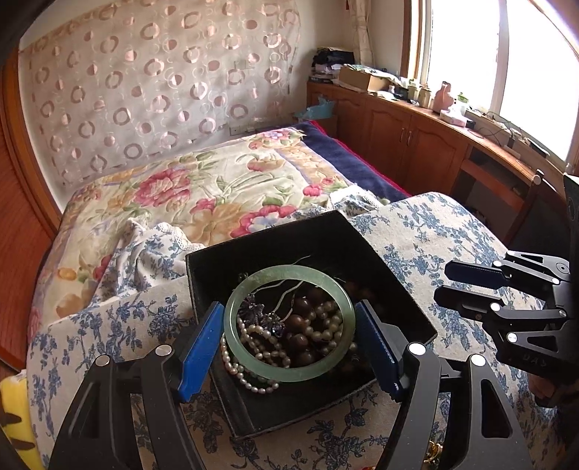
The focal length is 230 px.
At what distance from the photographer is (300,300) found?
0.172m

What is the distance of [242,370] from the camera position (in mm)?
139

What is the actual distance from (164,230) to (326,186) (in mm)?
574

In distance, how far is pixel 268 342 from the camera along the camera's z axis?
0.497 ft

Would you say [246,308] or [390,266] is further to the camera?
[390,266]

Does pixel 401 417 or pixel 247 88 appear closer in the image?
pixel 401 417

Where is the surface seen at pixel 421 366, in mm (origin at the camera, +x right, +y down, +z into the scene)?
(44, 43, 57)

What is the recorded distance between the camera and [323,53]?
58.73 inches

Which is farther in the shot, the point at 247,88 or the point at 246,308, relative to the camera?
the point at 247,88

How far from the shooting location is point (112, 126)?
1.206 meters

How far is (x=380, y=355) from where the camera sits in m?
0.076

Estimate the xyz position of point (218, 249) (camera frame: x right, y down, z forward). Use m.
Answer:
(-0.051, 0.010, 0.159)

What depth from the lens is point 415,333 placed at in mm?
122

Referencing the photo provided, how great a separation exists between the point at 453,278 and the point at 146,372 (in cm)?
21.3

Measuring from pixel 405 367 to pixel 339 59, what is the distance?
212.0 cm

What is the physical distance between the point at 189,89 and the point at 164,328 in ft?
6.028

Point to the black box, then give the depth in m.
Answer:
(397, 286), 0.137 m

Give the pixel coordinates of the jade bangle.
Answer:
(289, 323)

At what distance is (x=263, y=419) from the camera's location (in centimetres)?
11.8
